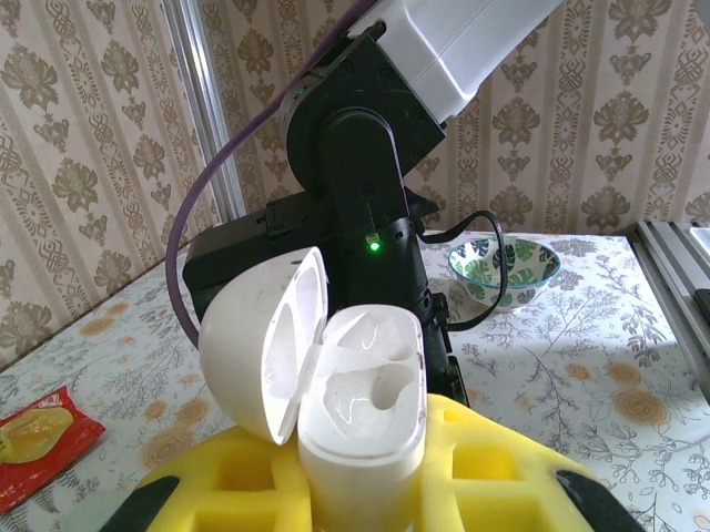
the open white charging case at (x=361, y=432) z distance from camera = 6.5 centimeters
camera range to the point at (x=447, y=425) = 7.5 centimeters
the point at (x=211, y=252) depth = 21.6 centimeters
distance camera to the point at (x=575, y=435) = 34.0 centimeters
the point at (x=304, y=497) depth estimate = 5.9 centimeters
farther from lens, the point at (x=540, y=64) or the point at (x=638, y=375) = the point at (x=540, y=64)
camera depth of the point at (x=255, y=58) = 73.2 centimeters
